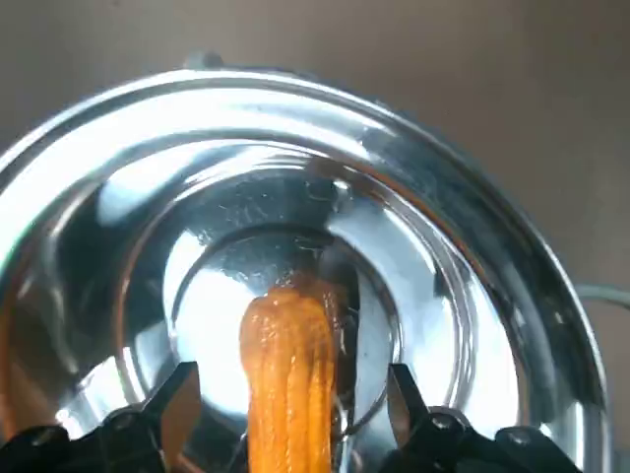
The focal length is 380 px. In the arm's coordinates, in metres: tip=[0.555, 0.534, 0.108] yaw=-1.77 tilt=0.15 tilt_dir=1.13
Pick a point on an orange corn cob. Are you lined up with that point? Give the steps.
Orange corn cob: pixel (291, 355)
Where the gripper would land: (302, 357)
Gap right in the picture ≈ -0.004 m
Gap up in the picture ≈ 0.001 m
Picture right, in the arm's axes = (cos(yaw), sin(yaw)) = (cos(-1.77), sin(-1.77)) = (-0.198, -0.980)
Picture up, in the arm's axes = (-sin(yaw), cos(yaw)) = (0.980, -0.198)
Move = gap right × picture right + gap up × picture up = -0.004 × (-0.198, -0.980) + 0.001 × (0.980, -0.198) = (0.002, 0.004) m
Goal = tip + move = (0.555, 0.534) + (0.002, 0.004) = (0.557, 0.538) m
Length of the move = √(0.002² + 0.004²) = 0.004 m
Lined up (within 0.02 m)? 0.004 < 0.02, so yes
